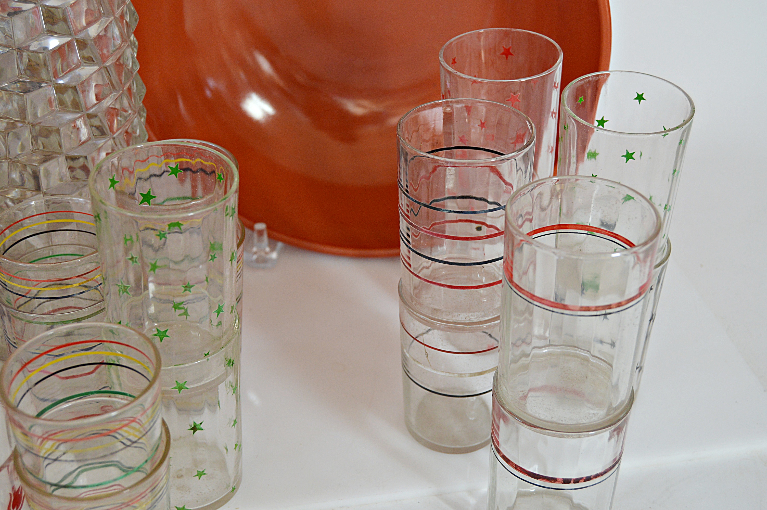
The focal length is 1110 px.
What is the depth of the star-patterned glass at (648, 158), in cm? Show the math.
Endpoints: (687, 95), (636, 391)
Physical size ≈ 17.6 cm
Size in pixels = √((687 - 636)² + (391 - 95)²) = 300 px
Depth = focal length × physical size / size in pixels = 1110 × 17.6 / 300 = 65.1 cm
